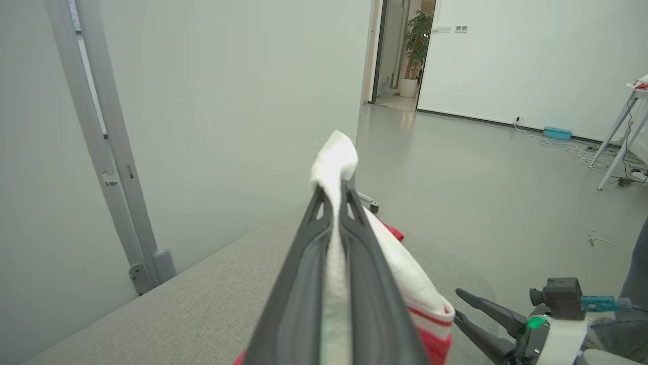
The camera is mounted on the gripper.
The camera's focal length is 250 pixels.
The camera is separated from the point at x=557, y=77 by ten feet.
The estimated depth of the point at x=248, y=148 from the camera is three feet.
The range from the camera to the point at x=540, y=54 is ten feet.
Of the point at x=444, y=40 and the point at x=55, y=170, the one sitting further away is the point at x=444, y=40.
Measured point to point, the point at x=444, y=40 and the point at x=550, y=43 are four feet apart.
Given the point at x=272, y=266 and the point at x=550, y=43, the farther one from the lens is the point at x=550, y=43.
